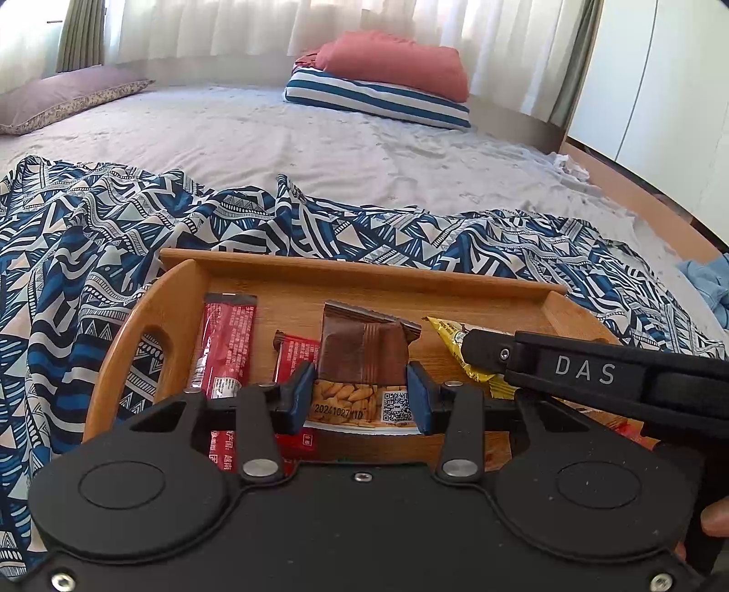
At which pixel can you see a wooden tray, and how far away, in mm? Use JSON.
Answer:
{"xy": [356, 273], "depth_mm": 256}

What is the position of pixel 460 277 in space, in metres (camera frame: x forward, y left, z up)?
(0.280, -0.083, 0.008)

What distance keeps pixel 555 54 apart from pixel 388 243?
5.335 feet

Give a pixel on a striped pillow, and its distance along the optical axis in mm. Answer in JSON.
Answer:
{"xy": [378, 98], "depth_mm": 963}

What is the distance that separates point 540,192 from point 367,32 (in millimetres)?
894

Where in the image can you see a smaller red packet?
[296,353]

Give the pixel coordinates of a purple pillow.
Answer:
(64, 98)

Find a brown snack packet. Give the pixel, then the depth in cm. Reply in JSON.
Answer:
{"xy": [362, 355], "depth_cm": 15.5}

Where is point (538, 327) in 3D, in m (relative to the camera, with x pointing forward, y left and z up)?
(0.276, -0.158, -0.037)

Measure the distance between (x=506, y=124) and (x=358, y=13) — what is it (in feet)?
2.795

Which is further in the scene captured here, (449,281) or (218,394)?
(449,281)

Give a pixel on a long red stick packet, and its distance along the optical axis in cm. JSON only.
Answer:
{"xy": [226, 346], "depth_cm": 17.9}

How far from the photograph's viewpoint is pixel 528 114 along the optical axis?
1351 millimetres

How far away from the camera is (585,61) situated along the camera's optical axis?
3.560 ft

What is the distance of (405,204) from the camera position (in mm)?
429

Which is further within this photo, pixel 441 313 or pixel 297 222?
pixel 297 222

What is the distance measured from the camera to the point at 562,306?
290 millimetres

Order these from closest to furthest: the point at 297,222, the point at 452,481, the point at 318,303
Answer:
the point at 452,481, the point at 318,303, the point at 297,222

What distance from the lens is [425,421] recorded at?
0.323 feet

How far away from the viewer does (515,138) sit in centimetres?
143.6

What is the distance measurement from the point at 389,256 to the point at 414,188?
0.665 ft

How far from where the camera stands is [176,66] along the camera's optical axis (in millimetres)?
1069

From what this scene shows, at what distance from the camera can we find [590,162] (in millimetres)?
1114
